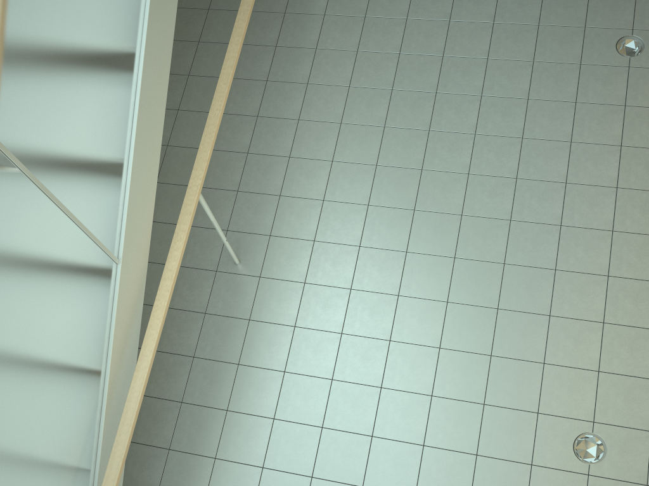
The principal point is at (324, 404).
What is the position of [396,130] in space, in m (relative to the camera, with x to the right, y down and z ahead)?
(0.52, -1.98, 3.89)

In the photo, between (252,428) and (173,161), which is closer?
(252,428)

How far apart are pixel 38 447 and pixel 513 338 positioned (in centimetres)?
273

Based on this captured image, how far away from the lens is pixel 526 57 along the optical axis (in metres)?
3.89

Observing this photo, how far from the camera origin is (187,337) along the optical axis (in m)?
3.71

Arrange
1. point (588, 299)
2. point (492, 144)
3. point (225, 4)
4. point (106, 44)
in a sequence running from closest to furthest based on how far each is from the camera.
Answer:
point (106, 44) → point (588, 299) → point (492, 144) → point (225, 4)

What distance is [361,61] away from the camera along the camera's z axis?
13.3 ft

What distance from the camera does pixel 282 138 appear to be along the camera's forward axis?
13.1 feet

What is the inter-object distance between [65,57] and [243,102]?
2334 mm

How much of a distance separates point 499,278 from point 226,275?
6.09 ft

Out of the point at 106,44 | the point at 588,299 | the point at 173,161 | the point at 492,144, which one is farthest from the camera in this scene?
the point at 173,161

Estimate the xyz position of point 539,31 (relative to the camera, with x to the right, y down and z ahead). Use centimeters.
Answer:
(157, -272, 393)

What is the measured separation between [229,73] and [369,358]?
187 centimetres

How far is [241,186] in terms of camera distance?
12.9 feet

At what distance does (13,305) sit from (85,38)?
1.11 metres

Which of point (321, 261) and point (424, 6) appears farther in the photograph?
point (424, 6)

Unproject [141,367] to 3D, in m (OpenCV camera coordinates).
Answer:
(-0.94, -0.19, 2.75)

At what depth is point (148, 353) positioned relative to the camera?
9.08 ft

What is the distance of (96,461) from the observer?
2690mm

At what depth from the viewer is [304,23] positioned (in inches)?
166

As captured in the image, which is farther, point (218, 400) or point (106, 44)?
point (218, 400)

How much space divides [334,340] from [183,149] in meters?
1.95

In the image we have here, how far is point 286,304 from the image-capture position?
12.1ft
